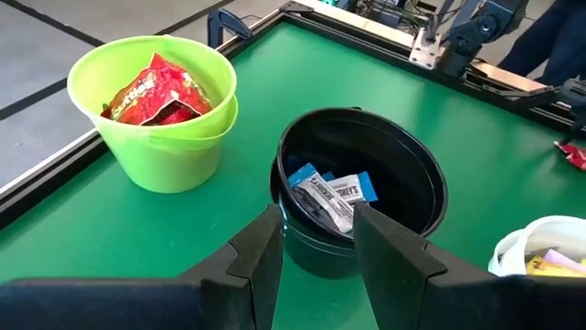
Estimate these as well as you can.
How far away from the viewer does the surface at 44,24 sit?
About 1970 mm

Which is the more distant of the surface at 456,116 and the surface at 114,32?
The surface at 114,32

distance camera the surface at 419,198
About 277 mm

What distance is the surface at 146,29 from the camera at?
About 2150 mm

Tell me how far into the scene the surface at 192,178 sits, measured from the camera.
About 320 mm

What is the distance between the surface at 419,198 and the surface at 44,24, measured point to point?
About 2661 mm

